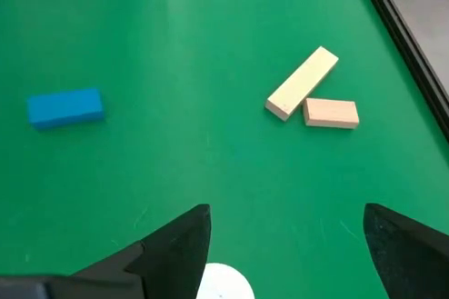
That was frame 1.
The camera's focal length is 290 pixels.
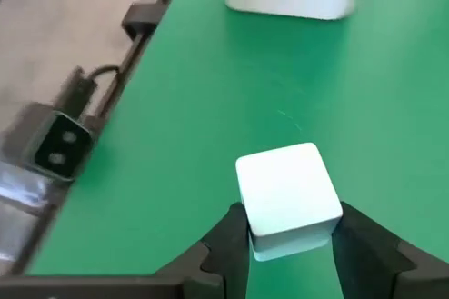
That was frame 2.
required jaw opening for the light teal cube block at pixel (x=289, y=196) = 1.2 inches
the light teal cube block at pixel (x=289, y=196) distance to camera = 3.7 inches
